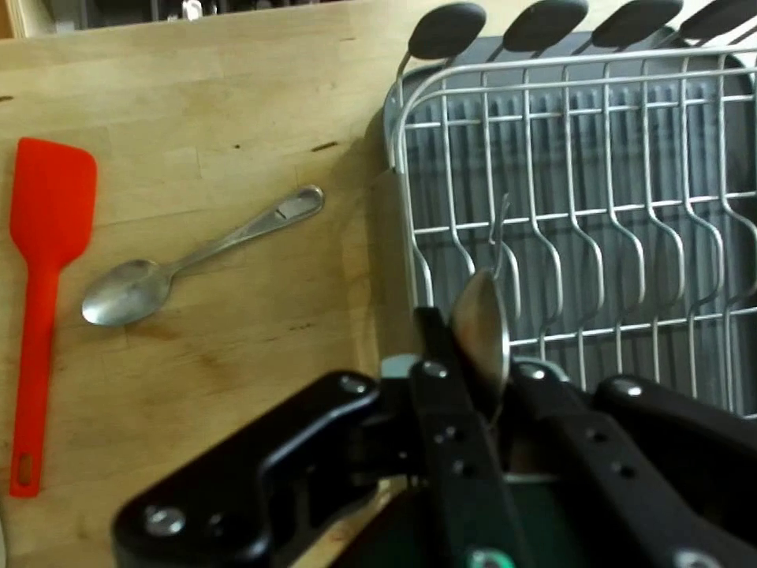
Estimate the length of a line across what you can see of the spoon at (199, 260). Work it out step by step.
Real size ≈ 18.9 cm
Edges: (82, 313), (321, 206)
Size in pixels = √((321 − 82)² + (313 − 206)²) = 262 px
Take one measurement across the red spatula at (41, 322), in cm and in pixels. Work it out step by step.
Real size ≈ 26.1 cm
Edges: (25, 497), (58, 144)
Size in pixels = √((58 − 25)² + (497 − 144)²) = 355 px
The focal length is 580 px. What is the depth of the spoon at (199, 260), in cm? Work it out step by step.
Distance = focal length × real size ÷ size in pixels = 580 × 18.9 ÷ 262 = 41.8 cm
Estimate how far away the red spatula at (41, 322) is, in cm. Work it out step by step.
Distance = focal length × real size ÷ size in pixels = 580 × 26.1 ÷ 355 = 42.6 cm
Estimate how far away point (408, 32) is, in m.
0.445
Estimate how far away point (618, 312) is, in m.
0.440
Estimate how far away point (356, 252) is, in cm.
45.5
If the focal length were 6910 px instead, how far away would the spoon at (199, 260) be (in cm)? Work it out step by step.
Distance = focal length × real size ÷ size in pixels = 6910 × 18.9 ÷ 262 = 498.5 cm
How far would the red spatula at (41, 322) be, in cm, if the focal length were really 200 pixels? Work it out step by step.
Distance = focal length × real size ÷ size in pixels = 200 × 26.1 ÷ 355 = 14.7 cm
